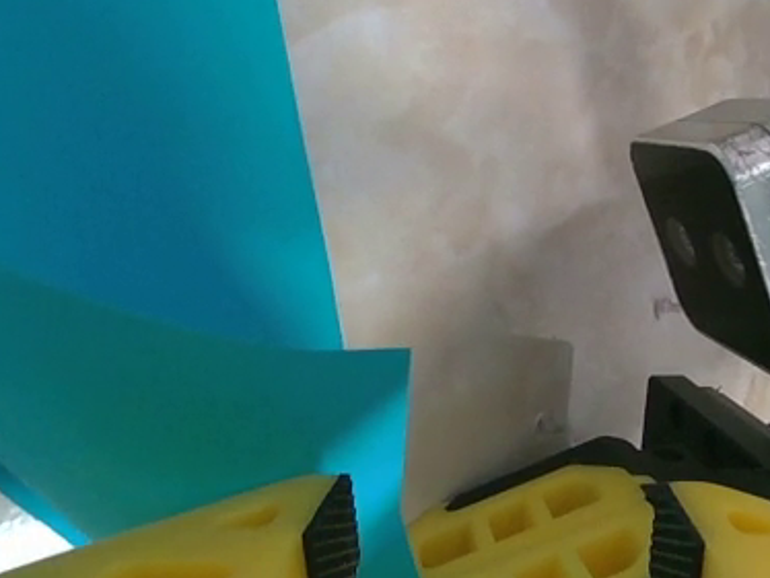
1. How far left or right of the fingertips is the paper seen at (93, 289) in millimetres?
Should be 51 millimetres left.
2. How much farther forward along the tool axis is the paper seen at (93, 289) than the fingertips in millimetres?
The paper seen at (93, 289) is 16 millimetres ahead.
